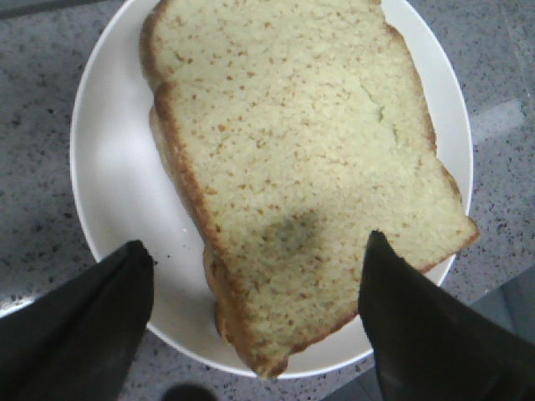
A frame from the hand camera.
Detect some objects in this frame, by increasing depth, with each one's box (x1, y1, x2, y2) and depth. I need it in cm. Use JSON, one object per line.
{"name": "bread sandwich", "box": [140, 0, 478, 378], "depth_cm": 15.5}
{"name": "white plate", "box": [70, 0, 472, 378], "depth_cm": 16.5}

